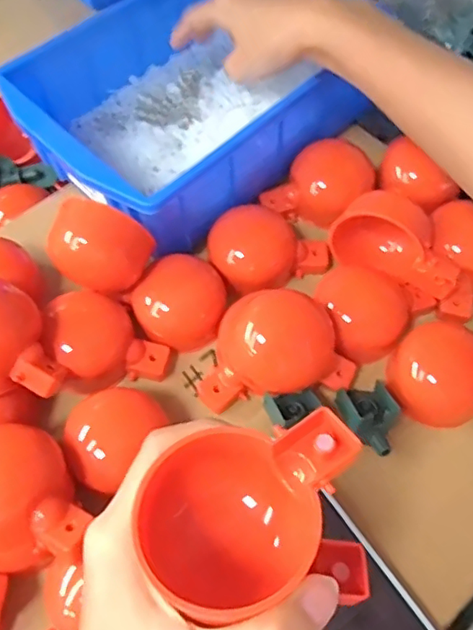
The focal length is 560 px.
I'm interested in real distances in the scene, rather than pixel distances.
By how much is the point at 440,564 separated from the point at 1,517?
0.24 metres

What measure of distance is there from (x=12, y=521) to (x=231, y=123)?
0.29 m

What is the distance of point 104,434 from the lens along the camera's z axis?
321mm

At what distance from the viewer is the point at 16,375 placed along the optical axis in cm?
30.8

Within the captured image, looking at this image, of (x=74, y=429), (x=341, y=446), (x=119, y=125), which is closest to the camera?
(x=341, y=446)

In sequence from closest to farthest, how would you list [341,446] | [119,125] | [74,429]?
[341,446] → [74,429] → [119,125]

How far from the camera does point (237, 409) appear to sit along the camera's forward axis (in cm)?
35.6

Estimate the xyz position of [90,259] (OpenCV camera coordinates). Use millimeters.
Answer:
(-87, -33, 332)

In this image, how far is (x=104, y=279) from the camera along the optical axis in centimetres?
33.9

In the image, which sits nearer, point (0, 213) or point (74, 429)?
point (74, 429)

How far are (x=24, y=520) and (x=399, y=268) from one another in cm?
27.5

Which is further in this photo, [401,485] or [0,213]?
[0,213]

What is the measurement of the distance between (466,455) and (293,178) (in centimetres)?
21.9

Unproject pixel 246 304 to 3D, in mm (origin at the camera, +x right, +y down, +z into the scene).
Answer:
(6, -6, 339)

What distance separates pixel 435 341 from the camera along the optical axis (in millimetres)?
349

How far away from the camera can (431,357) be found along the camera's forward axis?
34.7cm

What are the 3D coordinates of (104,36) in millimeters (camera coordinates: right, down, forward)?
(-106, -224, 448)

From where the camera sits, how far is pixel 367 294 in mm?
363

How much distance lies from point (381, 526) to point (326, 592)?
156mm

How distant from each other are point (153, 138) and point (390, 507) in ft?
0.98

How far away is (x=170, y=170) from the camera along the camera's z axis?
399 millimetres

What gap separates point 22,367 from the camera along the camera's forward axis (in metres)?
0.31
